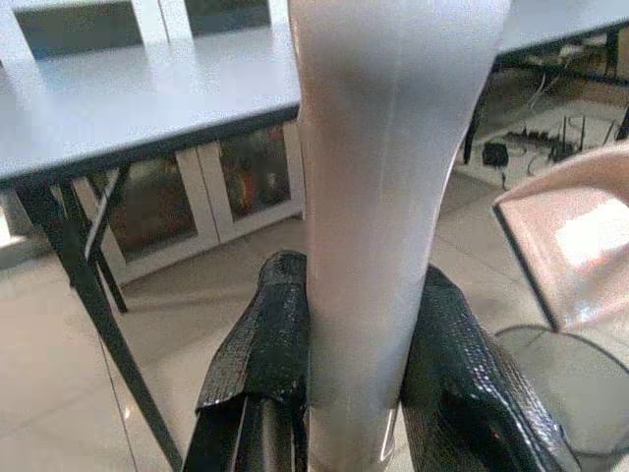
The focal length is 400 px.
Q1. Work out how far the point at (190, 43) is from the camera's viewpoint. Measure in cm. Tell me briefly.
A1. The depth is 91.5 cm.

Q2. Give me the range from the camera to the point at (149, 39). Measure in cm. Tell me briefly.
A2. 94.7 cm from the camera.

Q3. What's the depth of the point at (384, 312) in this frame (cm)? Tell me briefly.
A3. Close to 6.7 cm.

